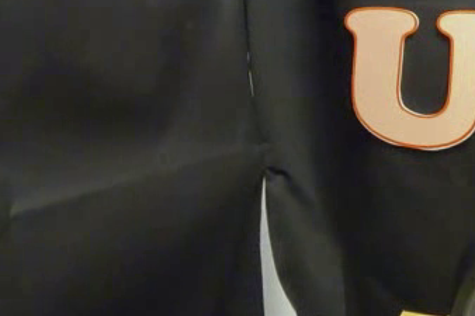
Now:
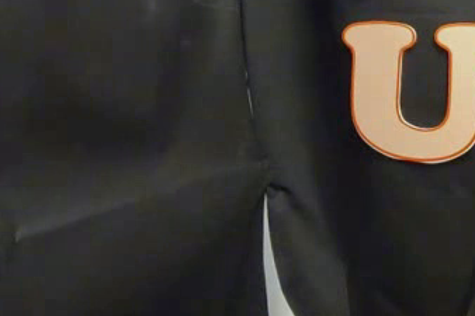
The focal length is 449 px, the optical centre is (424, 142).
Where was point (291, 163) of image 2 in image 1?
[291, 147]
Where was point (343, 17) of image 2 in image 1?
[347, 2]
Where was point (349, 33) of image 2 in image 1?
[351, 18]
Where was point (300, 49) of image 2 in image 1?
[303, 34]
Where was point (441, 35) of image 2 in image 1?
[444, 22]
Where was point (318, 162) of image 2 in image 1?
[317, 146]
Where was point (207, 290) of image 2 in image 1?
[202, 271]
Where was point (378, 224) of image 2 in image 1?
[375, 210]
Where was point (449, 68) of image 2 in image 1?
[450, 55]
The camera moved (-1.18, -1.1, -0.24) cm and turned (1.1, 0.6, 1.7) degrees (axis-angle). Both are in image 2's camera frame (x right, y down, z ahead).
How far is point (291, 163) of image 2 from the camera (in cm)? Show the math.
In image 1: (291, 147)
Lens distortion: small
Without the rotation = (291, 147) rotated by (-1.1, -0.6, -1.7) degrees = (286, 160)
Disparity in x = 286 - 291 = -5 px, too small to triangulate
Depth ≈ 99.4 cm
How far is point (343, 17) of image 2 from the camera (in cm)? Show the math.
In image 1: (347, 2)
Lens distortion: too large to triangulate
Depth ≈ 90.8 cm
